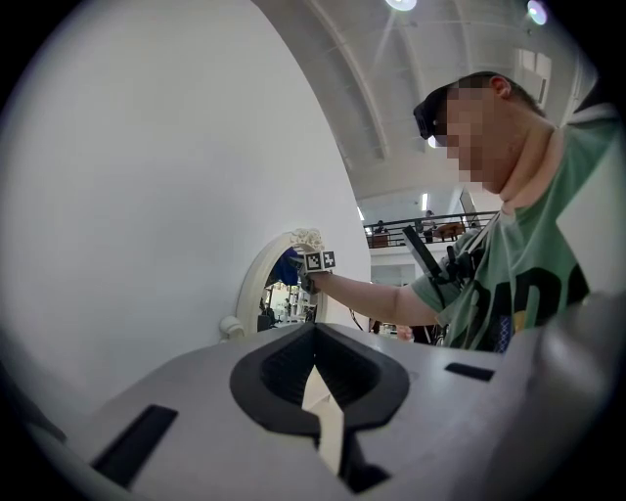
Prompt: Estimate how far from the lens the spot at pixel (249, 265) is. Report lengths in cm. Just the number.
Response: 45.7

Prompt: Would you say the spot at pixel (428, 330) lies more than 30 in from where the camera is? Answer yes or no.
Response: Yes

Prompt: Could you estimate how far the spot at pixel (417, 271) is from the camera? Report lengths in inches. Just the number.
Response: 121.1

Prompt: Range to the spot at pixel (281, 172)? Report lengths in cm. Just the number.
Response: 61.4

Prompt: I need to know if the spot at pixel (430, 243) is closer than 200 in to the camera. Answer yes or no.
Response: Yes

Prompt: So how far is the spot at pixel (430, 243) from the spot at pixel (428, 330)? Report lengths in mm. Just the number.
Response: 2840

